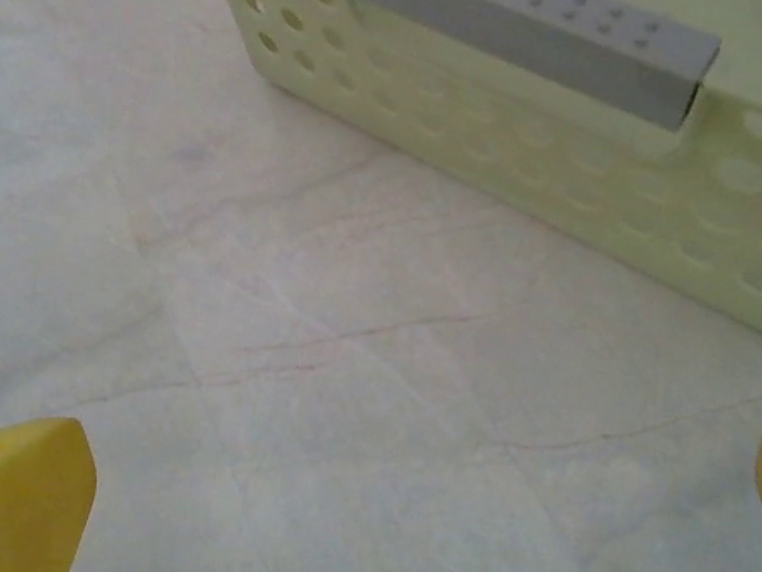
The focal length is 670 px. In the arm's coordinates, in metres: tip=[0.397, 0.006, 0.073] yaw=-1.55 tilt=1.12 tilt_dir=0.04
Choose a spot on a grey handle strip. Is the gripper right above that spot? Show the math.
Grey handle strip: pixel (504, 9)
Going straight down, the gripper lands at: (435, 539)
Error right in the image ≈ 0.016 m
Error up in the image ≈ 0.068 m
Image right, in the arm's axes = (cos(yaw), sin(yaw)) = (cos(-1.55), sin(-1.55)) = (0.021, -1.000)
Image up, in the arm's axes = (-sin(yaw), cos(yaw)) = (1.000, 0.021)
Move = error right × image right + error up × image up = 0.016 × (0.021, -1.000) + 0.068 × (1.000, 0.021) = (0.068, -0.015) m
Goal = tip + move = (0.397, 0.006) + (0.068, -0.015) = (0.465, -0.009) m
Distance to move = √(0.068² + (-0.015)²) = 0.070 m
Lined up (within 0.02 m)? 0.070 ≥ 0.02, so no
